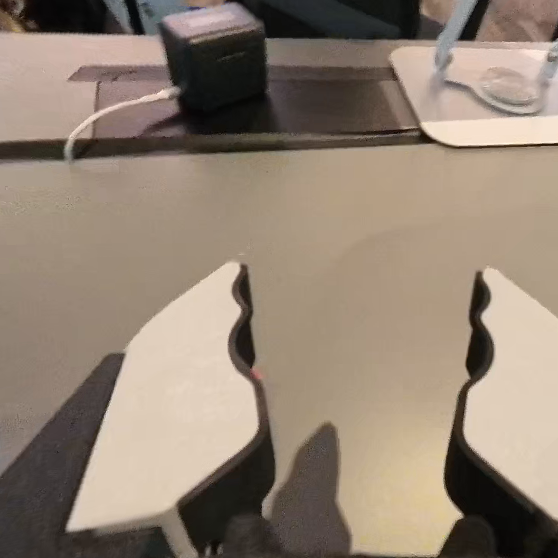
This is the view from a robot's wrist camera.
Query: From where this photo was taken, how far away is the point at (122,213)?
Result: 326 millimetres
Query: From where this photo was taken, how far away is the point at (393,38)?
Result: 762 millimetres
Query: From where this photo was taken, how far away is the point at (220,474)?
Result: 67 millimetres
